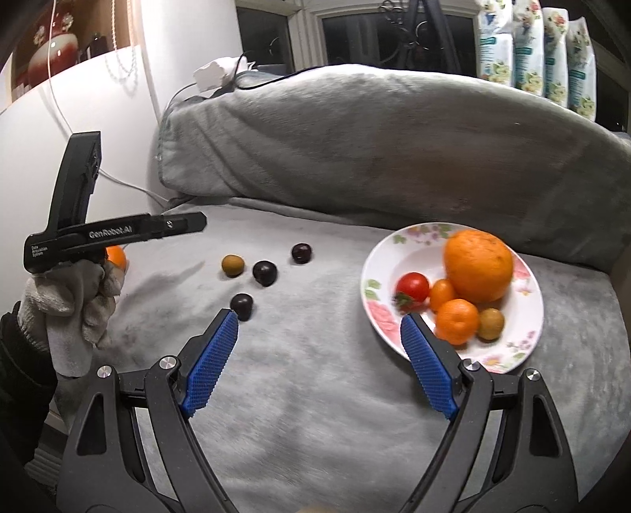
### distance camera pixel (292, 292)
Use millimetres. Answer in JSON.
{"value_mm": 248}

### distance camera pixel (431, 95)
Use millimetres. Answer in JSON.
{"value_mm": 186}

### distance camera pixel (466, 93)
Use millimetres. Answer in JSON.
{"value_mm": 169}

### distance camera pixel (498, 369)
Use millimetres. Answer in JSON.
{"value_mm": 120}

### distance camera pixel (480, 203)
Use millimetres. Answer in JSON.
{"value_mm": 230}

